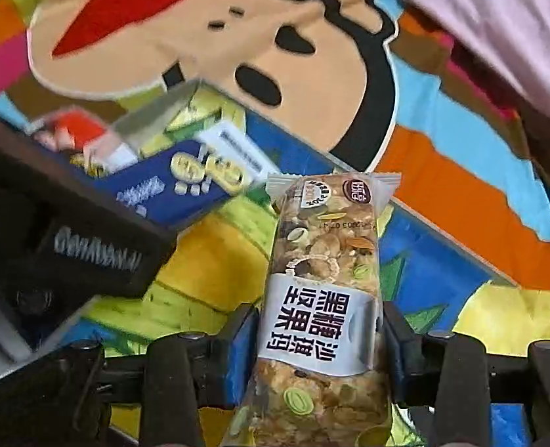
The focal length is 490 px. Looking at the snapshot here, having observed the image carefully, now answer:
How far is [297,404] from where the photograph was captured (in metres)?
0.110

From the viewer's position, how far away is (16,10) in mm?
273

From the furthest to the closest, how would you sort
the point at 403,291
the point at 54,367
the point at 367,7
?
the point at 367,7 → the point at 403,291 → the point at 54,367

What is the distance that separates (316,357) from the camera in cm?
11.7

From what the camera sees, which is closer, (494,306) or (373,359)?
(373,359)

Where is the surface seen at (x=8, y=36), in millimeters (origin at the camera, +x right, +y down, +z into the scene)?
(-170, -113, 258)

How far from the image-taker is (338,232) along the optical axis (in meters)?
0.143

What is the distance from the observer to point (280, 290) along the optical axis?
0.130 m

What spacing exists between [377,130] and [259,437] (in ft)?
1.140

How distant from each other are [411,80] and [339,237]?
368 millimetres

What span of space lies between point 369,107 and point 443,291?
0.578 ft

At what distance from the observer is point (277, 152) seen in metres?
0.349

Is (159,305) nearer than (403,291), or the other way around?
(159,305)

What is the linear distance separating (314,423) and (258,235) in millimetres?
199

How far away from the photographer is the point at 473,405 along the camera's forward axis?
0.222 ft

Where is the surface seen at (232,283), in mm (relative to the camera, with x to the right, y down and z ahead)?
(-23, 32, 262)

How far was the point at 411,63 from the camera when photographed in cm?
47.1

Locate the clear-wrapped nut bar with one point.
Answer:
(323, 308)
